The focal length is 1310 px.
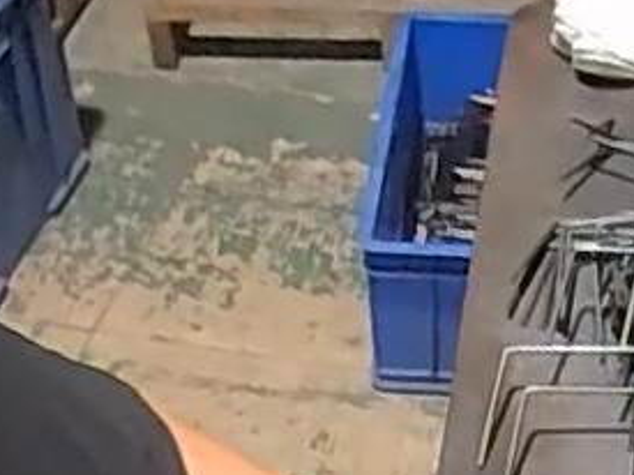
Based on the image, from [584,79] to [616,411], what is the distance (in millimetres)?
289

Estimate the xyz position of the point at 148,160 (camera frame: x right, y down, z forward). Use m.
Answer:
(-0.251, -0.115, 2.020)

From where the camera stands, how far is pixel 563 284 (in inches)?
24.50

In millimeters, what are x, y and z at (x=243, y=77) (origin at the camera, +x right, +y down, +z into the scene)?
(-120, -265, 2215)

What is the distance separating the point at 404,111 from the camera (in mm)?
1888

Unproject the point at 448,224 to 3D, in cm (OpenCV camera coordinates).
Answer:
(17.8, -1.7, 175.8)

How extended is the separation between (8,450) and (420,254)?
47.38 inches

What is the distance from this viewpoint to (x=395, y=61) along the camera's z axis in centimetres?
193.8

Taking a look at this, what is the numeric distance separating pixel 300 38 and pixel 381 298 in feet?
2.671

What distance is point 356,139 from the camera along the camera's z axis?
6.994 ft

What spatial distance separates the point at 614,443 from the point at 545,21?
340 millimetres

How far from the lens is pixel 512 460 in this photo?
564 mm

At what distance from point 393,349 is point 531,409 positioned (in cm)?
96.5

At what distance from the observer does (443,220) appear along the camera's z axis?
1764mm

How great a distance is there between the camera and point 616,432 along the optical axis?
22.14 inches

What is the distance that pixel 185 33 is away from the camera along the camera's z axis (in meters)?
2.226

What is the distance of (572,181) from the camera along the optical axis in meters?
0.723
